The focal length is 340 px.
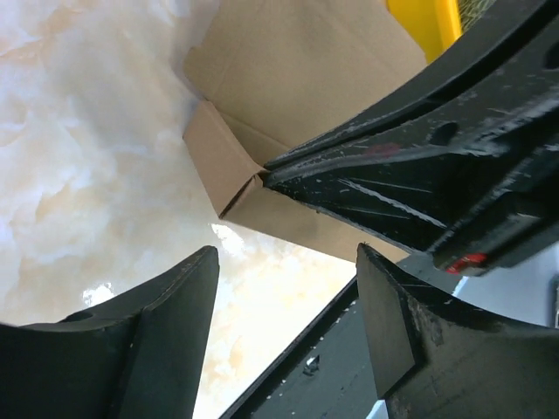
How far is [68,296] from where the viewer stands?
0.570 ft

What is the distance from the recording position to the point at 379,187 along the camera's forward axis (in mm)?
137

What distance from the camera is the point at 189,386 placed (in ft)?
0.350

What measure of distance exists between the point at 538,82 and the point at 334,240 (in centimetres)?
12.1

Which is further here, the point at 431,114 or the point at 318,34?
the point at 318,34

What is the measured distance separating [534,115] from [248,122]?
162mm

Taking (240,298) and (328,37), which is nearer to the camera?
(328,37)

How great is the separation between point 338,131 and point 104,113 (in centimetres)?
12.4

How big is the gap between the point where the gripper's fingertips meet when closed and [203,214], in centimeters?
8.6

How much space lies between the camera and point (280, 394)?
268 millimetres

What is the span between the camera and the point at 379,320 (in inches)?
4.39

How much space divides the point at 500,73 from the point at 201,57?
0.157 m

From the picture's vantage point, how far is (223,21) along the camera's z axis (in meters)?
0.191

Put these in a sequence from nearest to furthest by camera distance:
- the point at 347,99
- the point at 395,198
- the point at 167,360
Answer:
the point at 167,360 → the point at 395,198 → the point at 347,99

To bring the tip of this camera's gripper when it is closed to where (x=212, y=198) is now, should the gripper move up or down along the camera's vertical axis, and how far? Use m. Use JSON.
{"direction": "up", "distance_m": 0.024}

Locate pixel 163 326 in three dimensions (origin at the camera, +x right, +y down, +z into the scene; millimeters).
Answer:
(-30, 29, 86)

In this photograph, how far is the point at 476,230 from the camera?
12.3cm

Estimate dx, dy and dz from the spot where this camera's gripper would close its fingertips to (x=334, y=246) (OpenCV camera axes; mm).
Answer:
(28, 2, 45)

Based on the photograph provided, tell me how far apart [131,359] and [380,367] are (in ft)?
0.258

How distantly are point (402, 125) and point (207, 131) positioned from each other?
0.103 metres

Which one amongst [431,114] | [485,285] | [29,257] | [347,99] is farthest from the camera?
[485,285]

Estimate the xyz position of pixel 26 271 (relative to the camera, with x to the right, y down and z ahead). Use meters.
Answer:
(-0.123, 0.030, 0.162)

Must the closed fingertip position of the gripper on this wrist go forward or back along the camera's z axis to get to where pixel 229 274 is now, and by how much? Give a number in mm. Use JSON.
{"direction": "forward", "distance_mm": 83}

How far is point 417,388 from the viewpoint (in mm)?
79

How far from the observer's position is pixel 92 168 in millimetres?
175

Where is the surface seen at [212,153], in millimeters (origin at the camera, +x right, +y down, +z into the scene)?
(-35, -28, 168)
